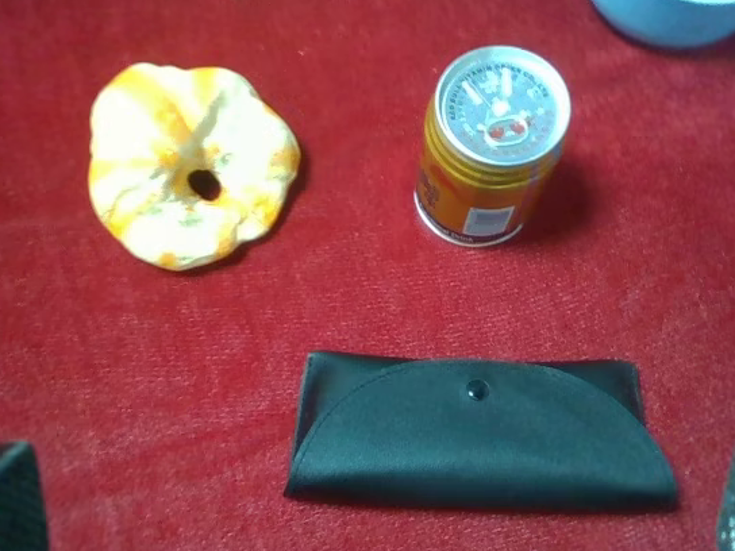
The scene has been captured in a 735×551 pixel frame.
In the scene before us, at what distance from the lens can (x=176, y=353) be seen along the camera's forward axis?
405 millimetres

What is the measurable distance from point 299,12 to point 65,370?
0.772ft

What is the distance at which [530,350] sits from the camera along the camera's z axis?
0.412 meters

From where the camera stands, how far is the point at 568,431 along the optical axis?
0.365 meters

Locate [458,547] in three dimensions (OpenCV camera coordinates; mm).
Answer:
(42, 126, 380)

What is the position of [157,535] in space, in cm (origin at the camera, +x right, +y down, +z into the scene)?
(-9.7, 12.0, 37.7)

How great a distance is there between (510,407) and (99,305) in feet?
0.682

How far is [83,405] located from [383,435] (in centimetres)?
14.8

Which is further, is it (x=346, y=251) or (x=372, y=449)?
(x=346, y=251)

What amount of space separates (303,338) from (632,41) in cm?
25.3

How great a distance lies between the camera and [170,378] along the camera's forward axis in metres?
0.401

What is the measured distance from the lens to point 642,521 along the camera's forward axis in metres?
0.388

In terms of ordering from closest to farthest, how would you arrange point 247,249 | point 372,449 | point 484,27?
1. point 372,449
2. point 247,249
3. point 484,27

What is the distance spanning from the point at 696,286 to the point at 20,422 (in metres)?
0.342

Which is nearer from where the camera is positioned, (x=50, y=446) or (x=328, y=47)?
(x=50, y=446)

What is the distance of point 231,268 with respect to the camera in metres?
0.420

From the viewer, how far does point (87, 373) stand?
1.311 ft

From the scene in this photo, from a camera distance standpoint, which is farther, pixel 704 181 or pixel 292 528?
pixel 704 181

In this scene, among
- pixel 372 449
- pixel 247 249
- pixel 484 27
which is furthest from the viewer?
pixel 484 27

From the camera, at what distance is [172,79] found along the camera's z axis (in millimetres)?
404

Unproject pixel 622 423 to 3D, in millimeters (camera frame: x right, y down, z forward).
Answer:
(113, 66, 367)

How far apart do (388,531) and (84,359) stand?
16.9 cm

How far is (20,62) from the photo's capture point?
45.4cm
